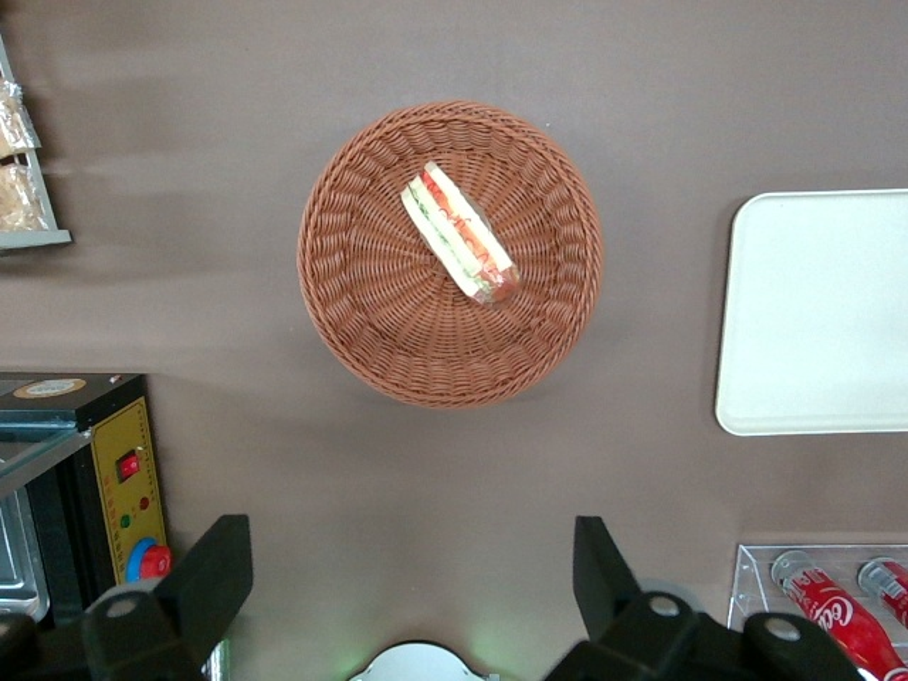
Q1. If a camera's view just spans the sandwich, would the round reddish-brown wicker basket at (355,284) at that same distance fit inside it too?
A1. no

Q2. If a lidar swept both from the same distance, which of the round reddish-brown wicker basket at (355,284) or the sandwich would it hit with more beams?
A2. the round reddish-brown wicker basket

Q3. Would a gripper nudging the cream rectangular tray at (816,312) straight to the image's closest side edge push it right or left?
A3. right

